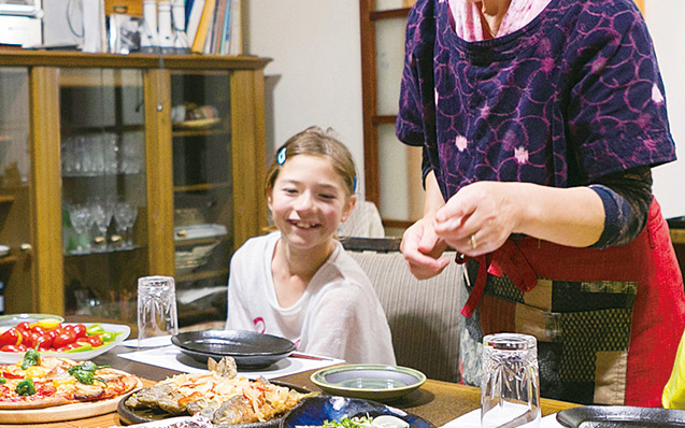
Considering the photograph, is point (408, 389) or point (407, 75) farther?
point (407, 75)

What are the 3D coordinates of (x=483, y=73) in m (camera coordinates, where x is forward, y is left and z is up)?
(1.75, -0.23, 0.24)

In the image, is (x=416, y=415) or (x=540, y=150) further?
(x=540, y=150)

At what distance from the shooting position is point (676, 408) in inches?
58.5

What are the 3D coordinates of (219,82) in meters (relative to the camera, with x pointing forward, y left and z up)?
(4.43, 0.53, 0.57)

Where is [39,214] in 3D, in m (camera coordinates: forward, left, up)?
(3.89, 1.17, 0.00)

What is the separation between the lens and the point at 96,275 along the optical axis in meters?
4.23

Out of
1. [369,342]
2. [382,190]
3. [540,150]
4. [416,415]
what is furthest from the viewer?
[382,190]

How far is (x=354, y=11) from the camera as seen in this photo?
4.29 metres

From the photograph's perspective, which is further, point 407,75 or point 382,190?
point 382,190

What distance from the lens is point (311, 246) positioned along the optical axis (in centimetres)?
238

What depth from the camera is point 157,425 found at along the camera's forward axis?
4.07ft

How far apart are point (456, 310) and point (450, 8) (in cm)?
76

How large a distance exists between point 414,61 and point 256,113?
2593mm

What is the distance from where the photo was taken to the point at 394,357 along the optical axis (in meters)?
2.34

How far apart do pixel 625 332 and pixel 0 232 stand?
2901 millimetres

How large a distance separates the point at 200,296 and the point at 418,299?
214cm

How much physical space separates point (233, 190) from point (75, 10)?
1055 millimetres

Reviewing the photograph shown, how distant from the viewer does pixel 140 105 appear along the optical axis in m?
4.19

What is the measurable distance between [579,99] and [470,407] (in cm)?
51

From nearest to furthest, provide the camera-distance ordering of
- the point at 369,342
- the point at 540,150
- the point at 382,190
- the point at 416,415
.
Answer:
the point at 416,415
the point at 540,150
the point at 369,342
the point at 382,190

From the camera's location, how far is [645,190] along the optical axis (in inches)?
65.8

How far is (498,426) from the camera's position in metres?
1.40
